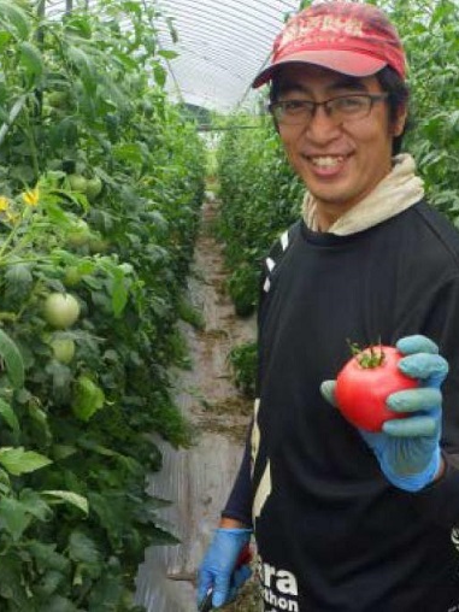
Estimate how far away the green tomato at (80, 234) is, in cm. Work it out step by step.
Edge pixels: (79, 219), (79, 246)
True size: about 5.8 cm
Apparent size = 246 - 219 = 27 px
Focal length: about 960 px
Distance = focal length * true size / apparent size = 960 * 5.8 / 27 = 206.2 cm
